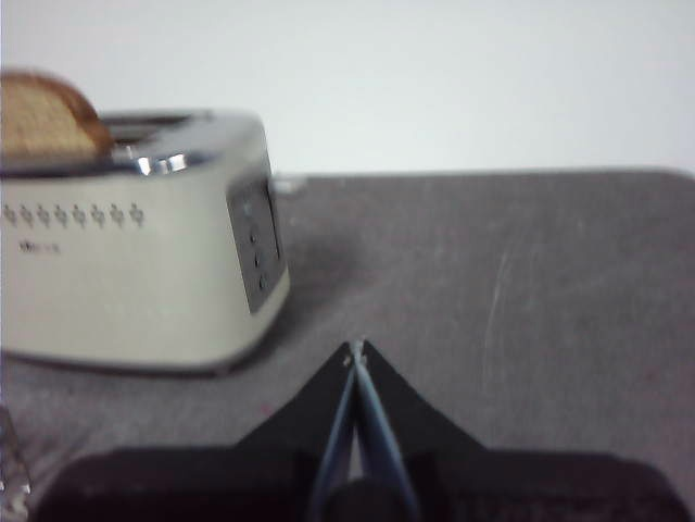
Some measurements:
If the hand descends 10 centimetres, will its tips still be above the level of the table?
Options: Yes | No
Yes
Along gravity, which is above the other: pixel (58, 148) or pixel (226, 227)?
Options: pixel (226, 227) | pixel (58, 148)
pixel (58, 148)
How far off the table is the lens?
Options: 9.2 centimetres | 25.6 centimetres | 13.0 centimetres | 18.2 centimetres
25.6 centimetres
